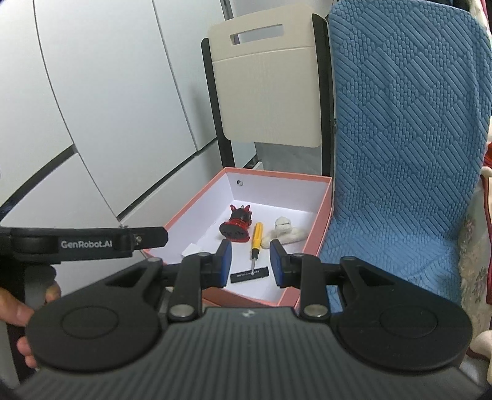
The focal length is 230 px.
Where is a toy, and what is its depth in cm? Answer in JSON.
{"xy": [234, 230], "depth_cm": 52.9}
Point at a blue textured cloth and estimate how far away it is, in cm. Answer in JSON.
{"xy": [412, 63], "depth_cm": 29.4}
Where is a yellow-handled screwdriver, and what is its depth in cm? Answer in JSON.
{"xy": [258, 228], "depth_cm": 55.3}
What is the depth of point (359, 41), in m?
0.330
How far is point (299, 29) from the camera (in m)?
0.391
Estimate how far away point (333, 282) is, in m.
0.087
